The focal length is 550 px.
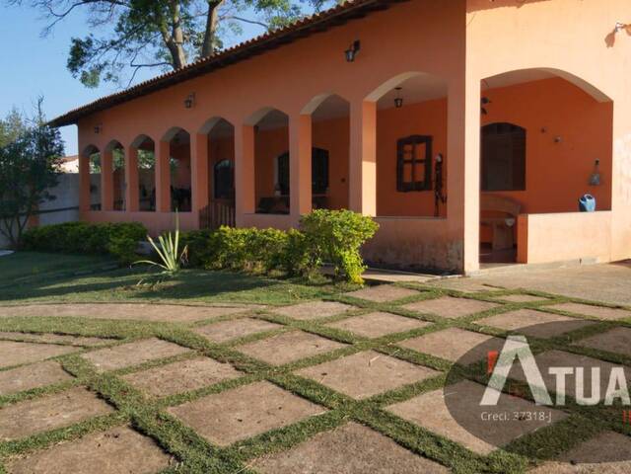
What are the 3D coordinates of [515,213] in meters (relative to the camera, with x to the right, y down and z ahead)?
(3.94, -0.46, 10.77)

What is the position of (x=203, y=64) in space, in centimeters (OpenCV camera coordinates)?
(-235, -361, 1145)

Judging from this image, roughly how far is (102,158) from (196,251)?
356 inches

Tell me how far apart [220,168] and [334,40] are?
36.1ft

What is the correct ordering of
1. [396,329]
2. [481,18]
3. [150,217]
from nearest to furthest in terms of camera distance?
[396,329] < [481,18] < [150,217]

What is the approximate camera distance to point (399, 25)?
8.38m

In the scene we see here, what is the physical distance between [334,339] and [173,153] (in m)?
17.9

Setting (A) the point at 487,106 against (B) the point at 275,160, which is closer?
(A) the point at 487,106

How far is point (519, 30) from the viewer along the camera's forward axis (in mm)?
8102

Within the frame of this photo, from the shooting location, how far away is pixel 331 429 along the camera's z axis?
9.96ft

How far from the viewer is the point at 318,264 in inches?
307

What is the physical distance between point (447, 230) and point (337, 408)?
508 centimetres

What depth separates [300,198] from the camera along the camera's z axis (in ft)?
33.9

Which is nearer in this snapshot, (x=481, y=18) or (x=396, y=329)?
(x=396, y=329)

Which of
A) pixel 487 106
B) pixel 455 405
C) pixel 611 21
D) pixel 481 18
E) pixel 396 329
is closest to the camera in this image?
pixel 455 405

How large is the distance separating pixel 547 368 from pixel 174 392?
259 cm

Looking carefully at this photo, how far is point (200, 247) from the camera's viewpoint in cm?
978

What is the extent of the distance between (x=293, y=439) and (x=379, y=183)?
11.1 metres

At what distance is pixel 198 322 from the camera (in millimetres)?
5477

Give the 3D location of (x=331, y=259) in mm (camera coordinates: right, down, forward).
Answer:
(223, 304, 7484)

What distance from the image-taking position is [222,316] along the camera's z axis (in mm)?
5707

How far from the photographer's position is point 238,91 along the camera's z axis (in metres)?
11.7
